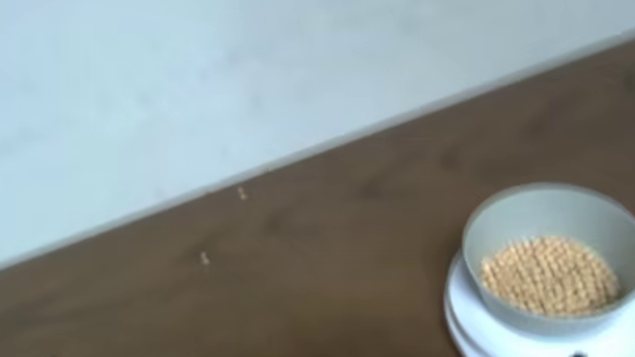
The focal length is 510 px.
* **front-most of the surface at column 513, row 233, the surface at column 84, row 14:** The surface at column 513, row 233.
* **depth of the surface at column 554, row 200:** 38.2 cm.
* **true distance the surface at column 84, row 14 to the surface at column 604, row 103:** 54.5 cm.
